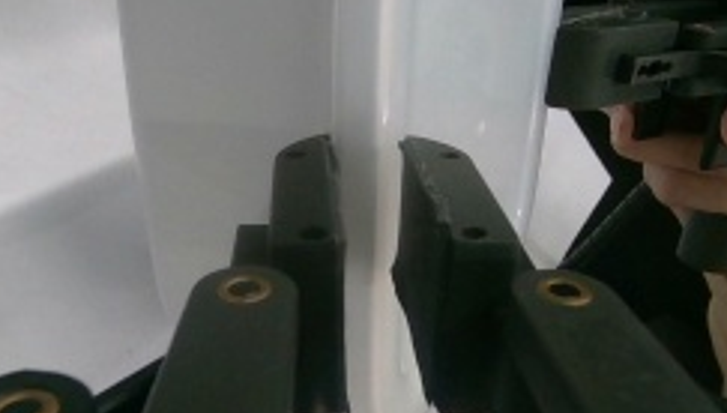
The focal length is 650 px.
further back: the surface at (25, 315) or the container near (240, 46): The surface at (25, 315).
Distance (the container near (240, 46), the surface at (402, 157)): 4.3 cm.
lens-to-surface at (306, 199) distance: 9.2 cm.
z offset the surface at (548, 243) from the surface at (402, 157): 32.4 cm.
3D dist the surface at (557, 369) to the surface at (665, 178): 22.5 cm.
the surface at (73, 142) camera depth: 20.7 cm.
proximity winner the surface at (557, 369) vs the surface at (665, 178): The surface at (557, 369).
